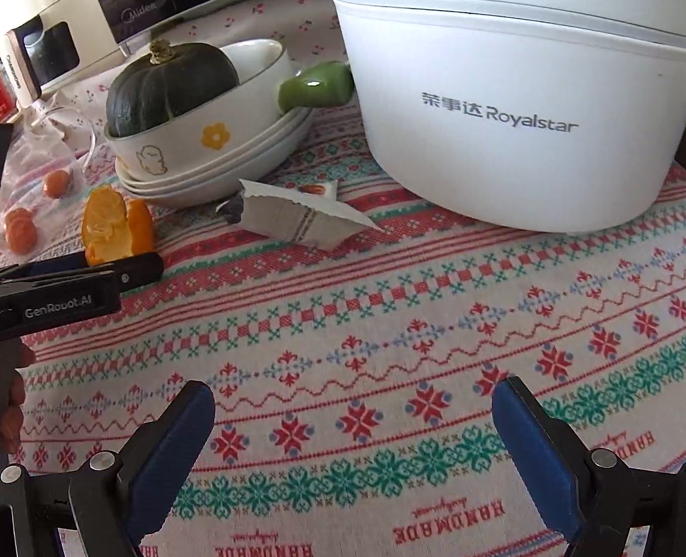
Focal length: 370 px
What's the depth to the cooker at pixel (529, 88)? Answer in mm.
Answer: That's 113 mm.
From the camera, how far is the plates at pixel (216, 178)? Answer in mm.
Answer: The camera is 220 mm from the plates at pixel (216, 178).
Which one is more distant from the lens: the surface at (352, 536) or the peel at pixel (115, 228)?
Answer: The peel at pixel (115, 228), I'd say.
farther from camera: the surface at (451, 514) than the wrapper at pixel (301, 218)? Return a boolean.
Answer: false
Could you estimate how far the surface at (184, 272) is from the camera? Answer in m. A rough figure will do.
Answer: Approximately 0.22 m.
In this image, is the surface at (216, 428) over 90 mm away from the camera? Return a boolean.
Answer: true
